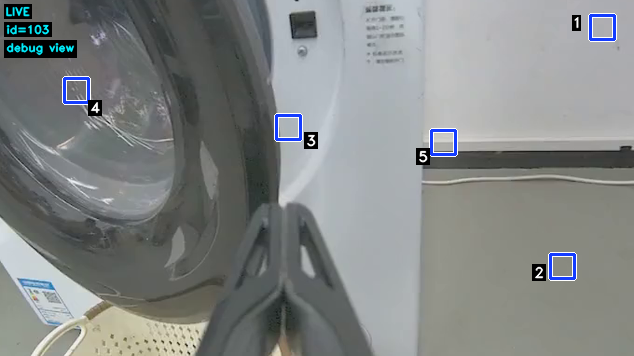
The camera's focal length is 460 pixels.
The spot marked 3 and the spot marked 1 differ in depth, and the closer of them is the spot marked 3.
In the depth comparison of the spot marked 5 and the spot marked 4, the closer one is the spot marked 4.
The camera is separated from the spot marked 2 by seventy-eight centimetres.
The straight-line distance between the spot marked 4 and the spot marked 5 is seventy-five centimetres.
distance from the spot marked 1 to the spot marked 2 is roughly forty-two centimetres
